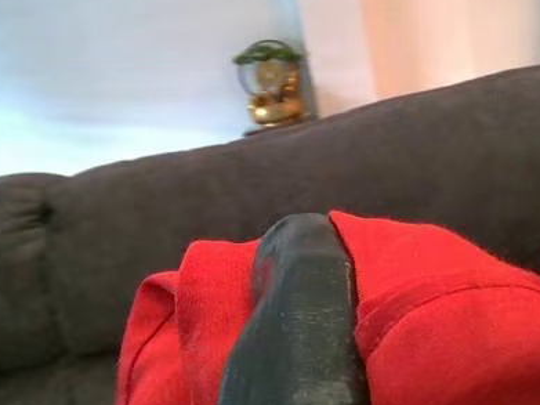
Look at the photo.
Does point (388,404) appear closer to the camera than point (162,300) in this picture? Reply YES or NO.
YES
If you stretched a string from point (379,307) straight to point (159,166), how long would it be? Answer in a sentence.
Point (159,166) lies at a distance from point (379,307) of about 58.7 centimeters.
Compared with point (379,307), is point (159,166) farther from the camera? Reply YES or NO.
YES
Would point (428,259) be farther from the viewpoint than point (182,167)? Reply YES or NO.
NO
How far is point (368,263) from where the picture was taken? Answer in a sentence.
The depth at point (368,263) is 7.5 centimeters.
